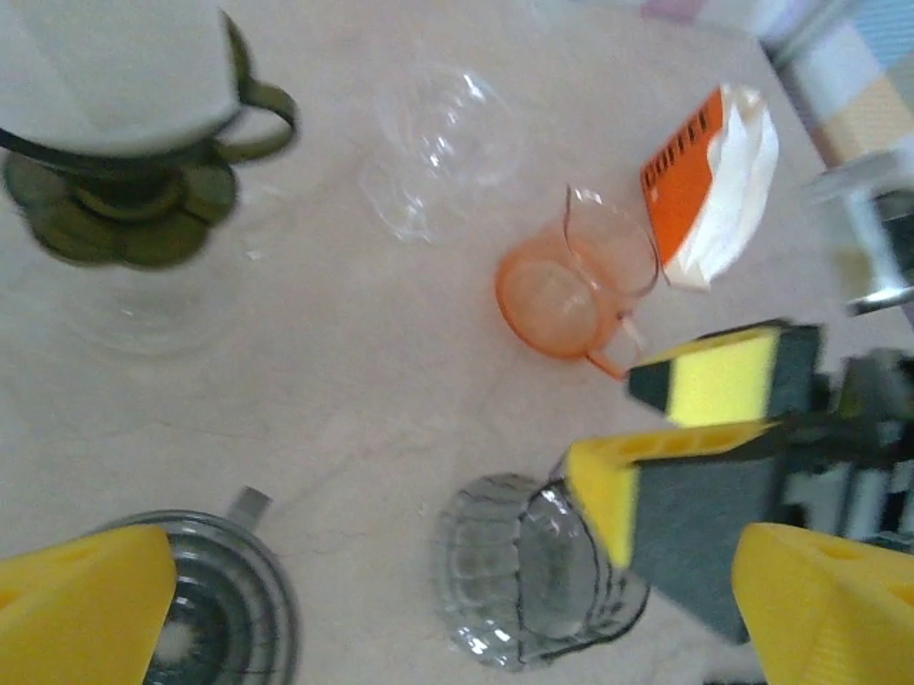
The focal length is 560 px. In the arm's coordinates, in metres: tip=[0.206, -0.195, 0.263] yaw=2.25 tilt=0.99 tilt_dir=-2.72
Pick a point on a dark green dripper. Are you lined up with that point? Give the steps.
Dark green dripper: at (130, 230)
Going straight down, the gripper lands at: (282, 611)
Gap right in the picture ≈ -0.099 m
Gap up in the picture ≈ 0.150 m
Picture right, in the arm's axes = (cos(yaw), sin(yaw)) = (cos(2.25), sin(2.25)) = (-0.628, 0.778)
Picture up, in the arm's axes = (-sin(yaw), cos(yaw)) = (-0.778, -0.628)
Move = gap right × picture right + gap up × picture up = -0.099 × (-0.628, 0.778) + 0.150 × (-0.778, -0.628) = (-0.055, -0.171) m
New position = tip + move = (0.206, -0.195) + (-0.055, -0.171) = (0.151, -0.366) m
Length of the move = √((-0.055)² + (-0.171)²) = 0.180 m
Lined up (within 0.02 m)? 0.180 ≥ 0.02, so no
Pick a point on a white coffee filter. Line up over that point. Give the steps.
White coffee filter: at (116, 64)
Going straight down, the gripper lands at: (282, 611)
Gap right in the picture ≈ -0.100 m
Gap up in the picture ≈ 0.166 m
Picture right, in the arm's axes = (cos(yaw), sin(yaw)) = (cos(2.25), sin(2.25)) = (-0.628, 0.778)
Picture up, in the arm's axes = (-sin(yaw), cos(yaw)) = (-0.778, -0.628)
Move = gap right × picture right + gap up × picture up = -0.100 × (-0.628, 0.778) + 0.166 × (-0.778, -0.628) = (-0.066, -0.182) m
New position = tip + move = (0.206, -0.195) + (-0.066, -0.182) = (0.140, -0.377) m
Length of the move = √((-0.066)² + (-0.182)²) = 0.194 m
Lined up already (within 0.02 m)? 0.194 ≥ 0.02, so no
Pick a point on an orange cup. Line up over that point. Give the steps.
Orange cup: at (571, 286)
Going straight down, the gripper lands at: (282, 611)
Gap right in the picture ≈ 0.199 m
Gap up in the picture ≈ 0.244 m
Picture right, in the arm's axes = (cos(yaw), sin(yaw)) = (cos(2.25), sin(2.25)) = (-0.628, 0.778)
Picture up, in the arm's axes = (-sin(yaw), cos(yaw)) = (-0.778, -0.628)
Move = gap right × picture right + gap up × picture up = 0.199 × (-0.628, 0.778) + 0.244 × (-0.778, -0.628) = (-0.315, 0.002) m
New position = tip + move = (0.206, -0.195) + (-0.315, 0.002) = (-0.109, -0.193) m
Length of the move = √((-0.315)² + 0.002²) = 0.315 m
Lined up already (within 0.02 m)? 0.315 ≥ 0.02, so no
